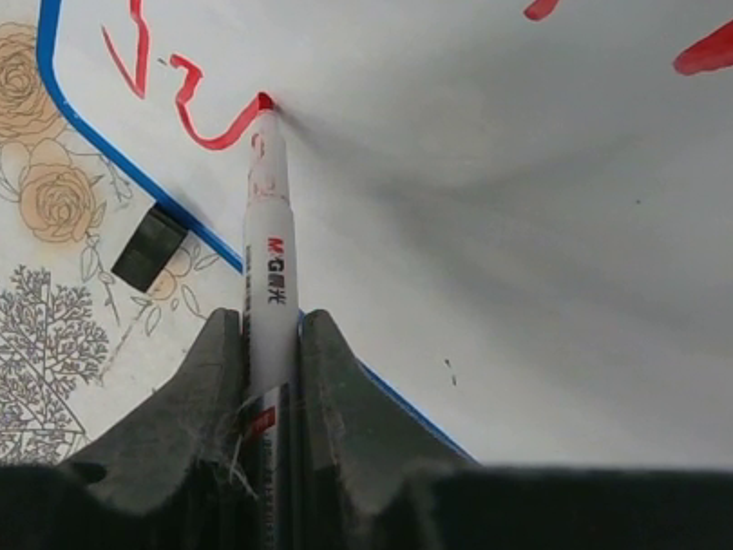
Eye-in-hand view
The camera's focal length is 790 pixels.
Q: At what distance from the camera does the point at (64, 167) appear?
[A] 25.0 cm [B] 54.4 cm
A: A
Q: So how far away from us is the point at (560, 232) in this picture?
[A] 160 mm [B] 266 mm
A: A
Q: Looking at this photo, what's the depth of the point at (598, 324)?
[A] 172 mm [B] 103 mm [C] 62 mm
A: A
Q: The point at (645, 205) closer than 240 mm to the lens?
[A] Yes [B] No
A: A
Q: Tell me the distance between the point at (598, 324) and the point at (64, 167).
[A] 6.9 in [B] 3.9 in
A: A
